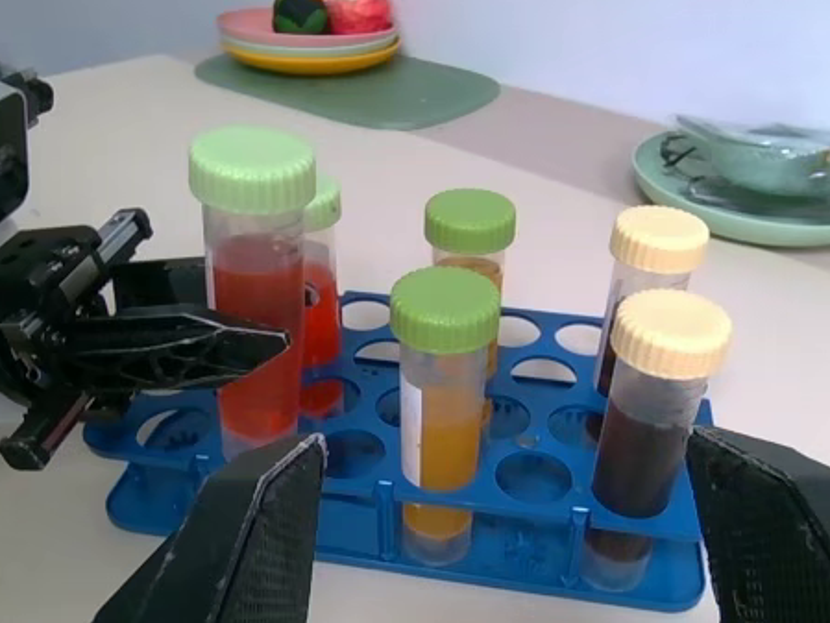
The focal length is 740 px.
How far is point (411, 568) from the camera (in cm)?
27.8
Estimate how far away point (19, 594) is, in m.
0.265
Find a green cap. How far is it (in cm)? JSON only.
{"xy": [250, 171], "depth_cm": 22.1}
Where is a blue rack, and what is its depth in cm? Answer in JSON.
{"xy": [529, 496], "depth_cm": 27.2}
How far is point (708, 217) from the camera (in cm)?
50.6
